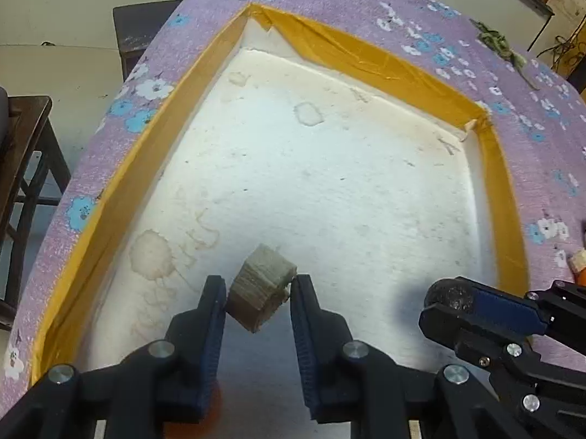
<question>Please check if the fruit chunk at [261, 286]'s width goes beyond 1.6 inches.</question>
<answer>no</answer>
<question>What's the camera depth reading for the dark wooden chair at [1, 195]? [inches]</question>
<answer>I'd say 16.9 inches.</answer>
